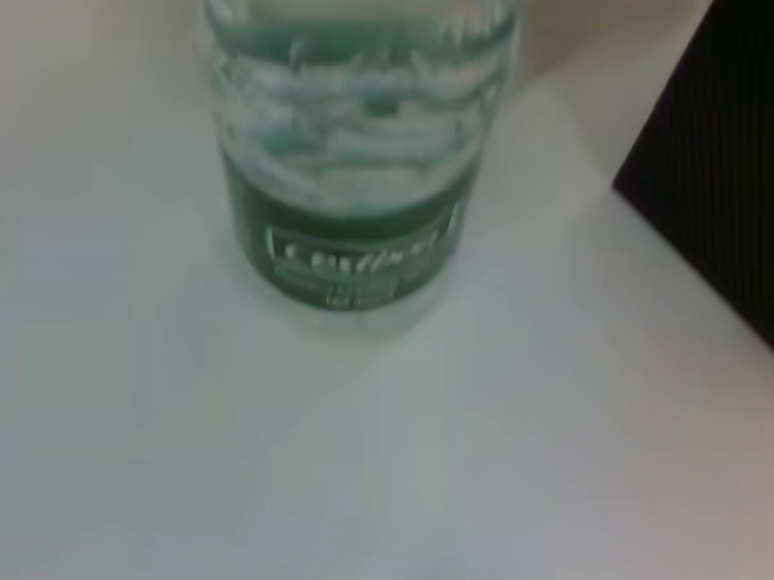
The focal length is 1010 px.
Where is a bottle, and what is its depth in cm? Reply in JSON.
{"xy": [356, 104], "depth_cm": 17.8}
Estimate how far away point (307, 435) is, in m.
0.27
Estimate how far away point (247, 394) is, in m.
0.28
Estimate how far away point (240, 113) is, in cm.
18.8
